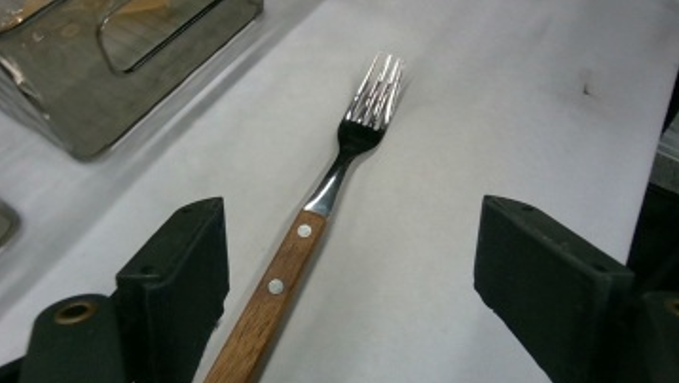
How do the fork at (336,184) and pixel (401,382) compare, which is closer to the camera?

pixel (401,382)

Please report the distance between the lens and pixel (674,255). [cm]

around 24.9 cm

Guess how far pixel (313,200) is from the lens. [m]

around 0.190 m

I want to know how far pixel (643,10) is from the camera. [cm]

around 30.3 cm

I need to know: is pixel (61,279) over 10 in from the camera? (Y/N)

N

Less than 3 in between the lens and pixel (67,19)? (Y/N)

N

